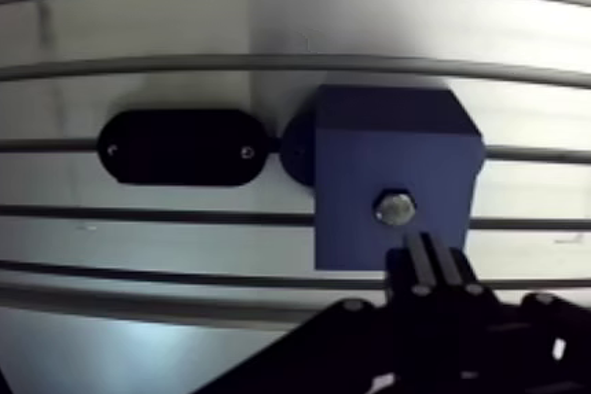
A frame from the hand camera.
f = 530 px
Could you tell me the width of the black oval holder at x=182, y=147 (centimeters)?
4.4 centimeters.
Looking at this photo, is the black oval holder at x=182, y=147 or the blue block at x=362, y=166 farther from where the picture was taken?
The black oval holder.
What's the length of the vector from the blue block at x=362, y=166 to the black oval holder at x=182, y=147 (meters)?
0.114 meters.
